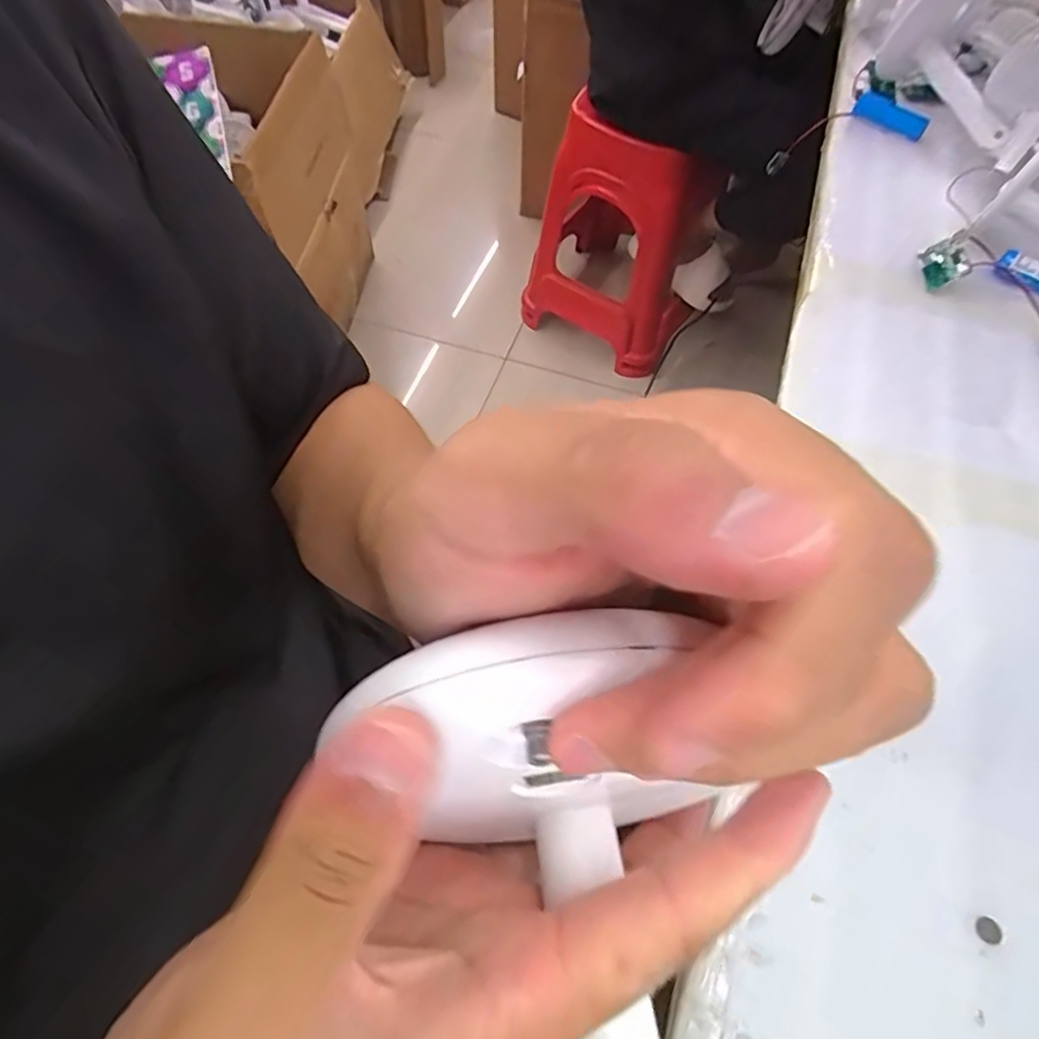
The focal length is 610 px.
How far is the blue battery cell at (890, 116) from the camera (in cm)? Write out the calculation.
Edges: (855, 100), (925, 131)
Real span: about 7.2 cm
Span in the image = sqrt((925 - 855)^2 + (131 - 100)^2) = 77 px
Distance = focal length * real span / span in the image = 610 * 7.2 / 77 = 57.0 cm
